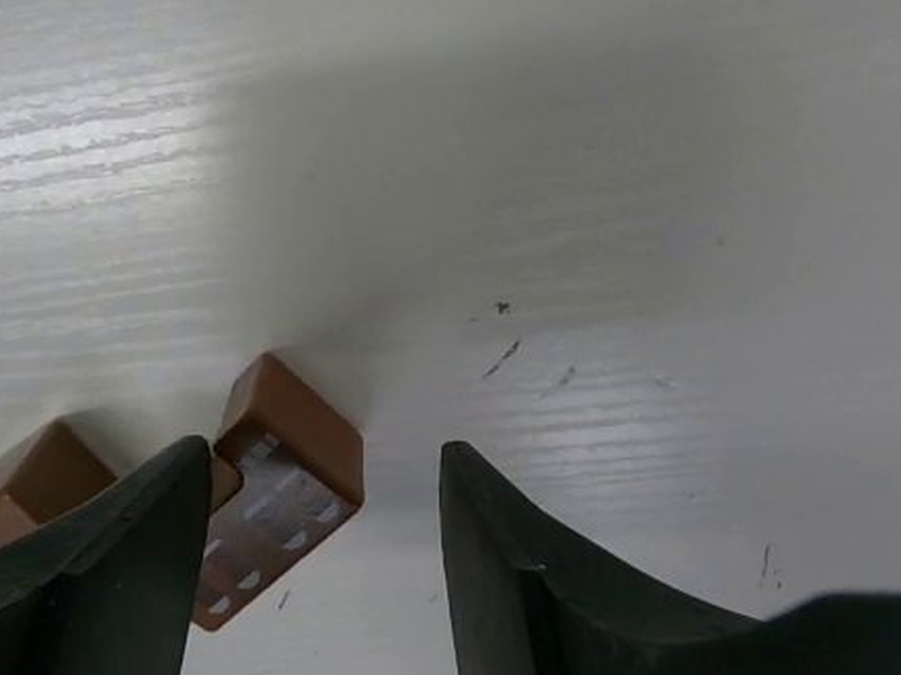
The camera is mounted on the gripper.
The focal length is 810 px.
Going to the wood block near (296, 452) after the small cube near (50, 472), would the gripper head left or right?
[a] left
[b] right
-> [b]
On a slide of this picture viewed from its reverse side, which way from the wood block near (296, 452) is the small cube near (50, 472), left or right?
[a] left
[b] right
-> [b]
